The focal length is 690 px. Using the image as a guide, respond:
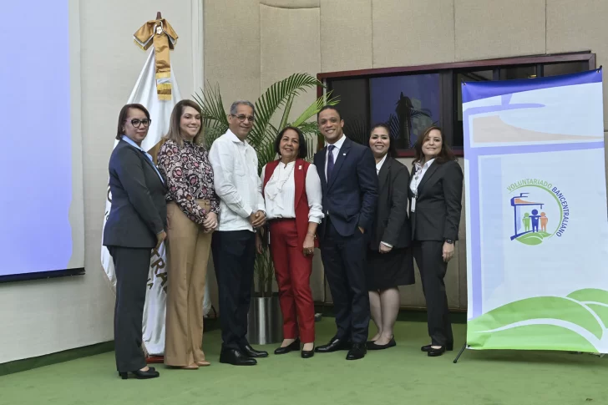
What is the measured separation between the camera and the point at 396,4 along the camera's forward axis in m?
6.26

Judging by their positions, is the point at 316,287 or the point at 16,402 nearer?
the point at 16,402

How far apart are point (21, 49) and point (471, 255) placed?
3.00 meters

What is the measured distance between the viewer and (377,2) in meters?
6.34

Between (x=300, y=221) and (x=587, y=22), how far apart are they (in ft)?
9.95

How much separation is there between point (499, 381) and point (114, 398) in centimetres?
199

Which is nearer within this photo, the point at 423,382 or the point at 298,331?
the point at 423,382

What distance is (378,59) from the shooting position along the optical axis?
6344 mm

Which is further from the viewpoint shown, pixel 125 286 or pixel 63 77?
pixel 63 77

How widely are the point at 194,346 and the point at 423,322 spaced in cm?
251

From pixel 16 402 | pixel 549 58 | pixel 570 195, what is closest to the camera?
pixel 16 402

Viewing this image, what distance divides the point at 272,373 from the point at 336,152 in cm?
152

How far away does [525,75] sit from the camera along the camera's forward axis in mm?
5898

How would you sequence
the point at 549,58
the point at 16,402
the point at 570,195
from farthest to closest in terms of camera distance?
the point at 549,58, the point at 570,195, the point at 16,402

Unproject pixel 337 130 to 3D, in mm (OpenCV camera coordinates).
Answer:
(225, -479, 4598)

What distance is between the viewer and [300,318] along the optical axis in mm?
4543

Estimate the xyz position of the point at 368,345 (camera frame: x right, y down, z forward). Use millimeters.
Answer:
(448, 988, 4770)

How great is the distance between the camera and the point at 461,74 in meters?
6.13

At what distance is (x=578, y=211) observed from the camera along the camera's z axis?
4004mm

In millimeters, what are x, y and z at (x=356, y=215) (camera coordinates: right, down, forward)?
(340, 87, 4488)

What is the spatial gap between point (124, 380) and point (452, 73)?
12.7 feet

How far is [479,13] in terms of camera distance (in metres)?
5.96

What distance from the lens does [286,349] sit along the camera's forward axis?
4609 millimetres
